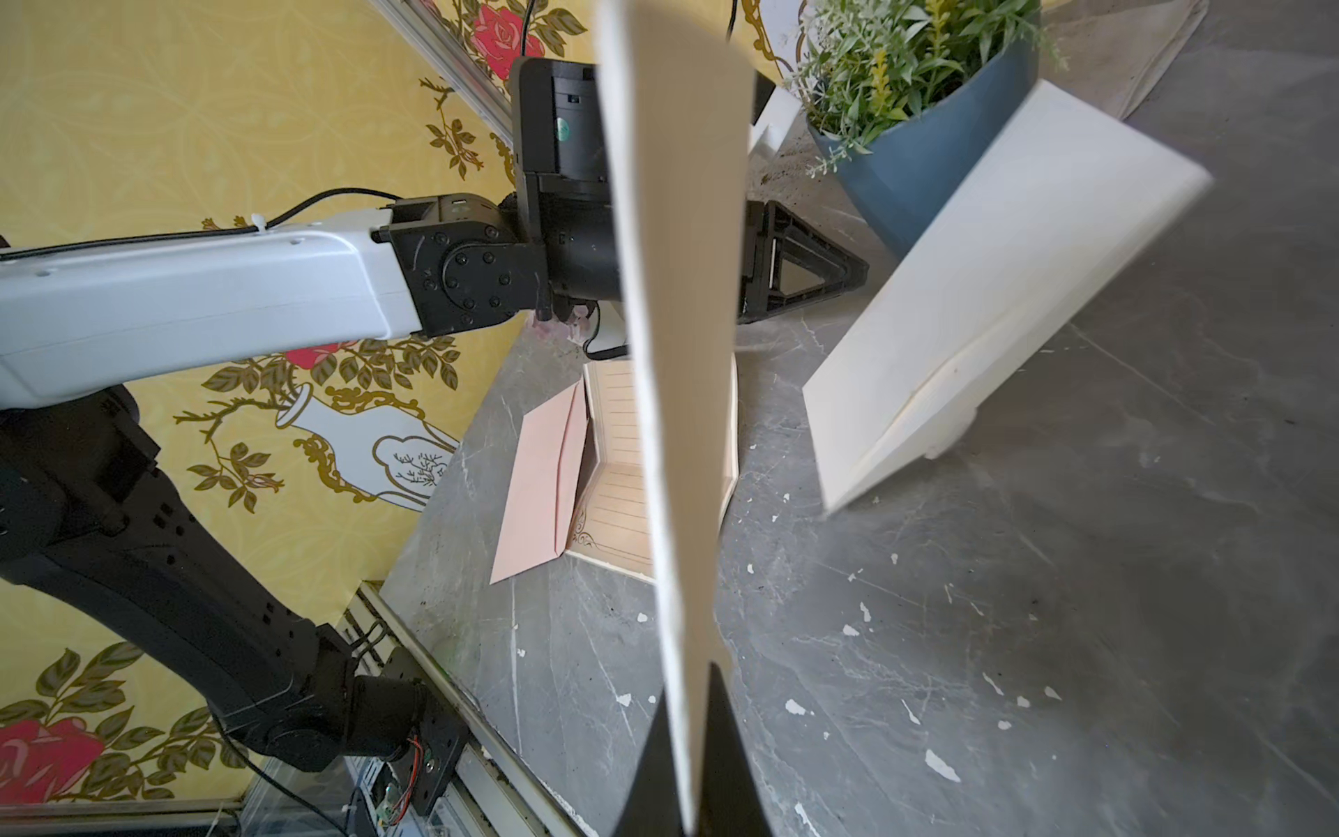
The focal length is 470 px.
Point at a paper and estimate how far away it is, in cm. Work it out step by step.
Pixel: (541, 492)
Edge pixels: (526, 569), (563, 390)
Span in pixels = √((563 − 526)² + (569 − 390)²) = 183 px
Physical span ≈ 21.0 cm
Depth = focal length × physical span ÷ span in pixels = 470 × 21.0 ÷ 183 = 53.9 cm
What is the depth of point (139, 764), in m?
0.559
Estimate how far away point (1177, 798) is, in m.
0.185
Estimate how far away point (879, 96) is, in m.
0.271
